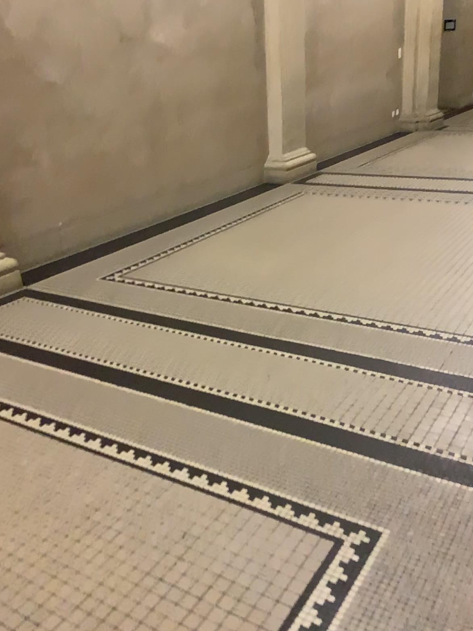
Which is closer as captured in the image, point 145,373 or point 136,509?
point 136,509

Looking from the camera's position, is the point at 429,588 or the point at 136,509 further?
the point at 136,509

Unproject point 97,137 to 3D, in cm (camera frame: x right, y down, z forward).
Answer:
(-103, -132, 474)

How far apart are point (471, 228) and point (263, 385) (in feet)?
8.99

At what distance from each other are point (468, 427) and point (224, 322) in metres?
1.42

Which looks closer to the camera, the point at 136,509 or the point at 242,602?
the point at 242,602

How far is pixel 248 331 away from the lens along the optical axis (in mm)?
3222

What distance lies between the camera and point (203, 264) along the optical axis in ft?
13.9

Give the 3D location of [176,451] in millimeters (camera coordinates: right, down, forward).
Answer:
(-214, 482, 2287)

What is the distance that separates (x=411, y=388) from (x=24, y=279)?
265cm

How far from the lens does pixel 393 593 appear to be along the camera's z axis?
1.65 m

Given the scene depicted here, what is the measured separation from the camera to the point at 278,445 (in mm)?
2289

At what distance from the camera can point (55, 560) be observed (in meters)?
1.82

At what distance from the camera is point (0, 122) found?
398cm

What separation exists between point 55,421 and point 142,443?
0.40m

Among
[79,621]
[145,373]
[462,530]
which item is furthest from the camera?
[145,373]

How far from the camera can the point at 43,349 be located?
315cm

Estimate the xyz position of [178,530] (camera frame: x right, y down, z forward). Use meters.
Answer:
(-0.17, 0.63, 1.90)

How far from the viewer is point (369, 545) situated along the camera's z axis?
1805 millimetres

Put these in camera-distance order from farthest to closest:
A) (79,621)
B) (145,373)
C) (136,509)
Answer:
(145,373) → (136,509) → (79,621)

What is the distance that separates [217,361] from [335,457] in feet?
2.91

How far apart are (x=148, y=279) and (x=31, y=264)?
3.16 ft

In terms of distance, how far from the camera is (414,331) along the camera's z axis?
10.2ft
